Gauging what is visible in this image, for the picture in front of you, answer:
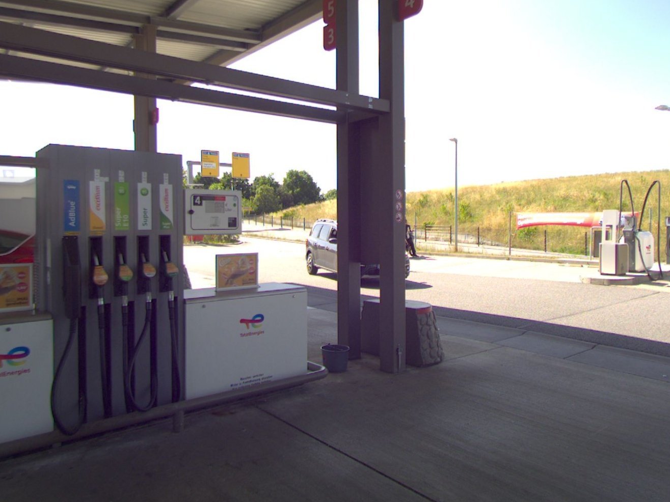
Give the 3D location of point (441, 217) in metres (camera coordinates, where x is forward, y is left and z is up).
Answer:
(51.88, -10.95, 3.38)

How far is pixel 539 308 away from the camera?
9104mm

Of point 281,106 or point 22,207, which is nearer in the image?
point 22,207

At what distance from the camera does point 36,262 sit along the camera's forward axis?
3490 mm

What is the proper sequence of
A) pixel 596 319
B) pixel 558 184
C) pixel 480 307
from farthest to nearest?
1. pixel 558 184
2. pixel 480 307
3. pixel 596 319

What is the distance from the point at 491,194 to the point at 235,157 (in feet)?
97.6

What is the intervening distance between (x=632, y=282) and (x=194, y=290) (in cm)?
1179

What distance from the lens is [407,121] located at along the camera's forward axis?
524 cm

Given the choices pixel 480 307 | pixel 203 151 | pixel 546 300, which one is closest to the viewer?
pixel 480 307

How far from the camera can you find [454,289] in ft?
38.7

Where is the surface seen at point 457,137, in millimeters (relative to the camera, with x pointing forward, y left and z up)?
(22681, -5534, 4922)

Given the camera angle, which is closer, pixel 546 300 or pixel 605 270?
pixel 546 300

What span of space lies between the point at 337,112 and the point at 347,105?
2.16ft

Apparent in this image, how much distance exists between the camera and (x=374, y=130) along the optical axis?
5618 millimetres

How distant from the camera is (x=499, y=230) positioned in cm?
4447

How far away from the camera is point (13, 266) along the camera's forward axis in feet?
11.3

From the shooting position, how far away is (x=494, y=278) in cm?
1418

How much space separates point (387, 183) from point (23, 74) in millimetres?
3300

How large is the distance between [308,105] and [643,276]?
11.4m

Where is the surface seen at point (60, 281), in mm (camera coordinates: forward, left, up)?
(3393, 1849, -199)

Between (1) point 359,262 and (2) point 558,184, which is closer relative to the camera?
(1) point 359,262

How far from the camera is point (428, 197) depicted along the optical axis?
5835cm

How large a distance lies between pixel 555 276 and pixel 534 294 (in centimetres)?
390
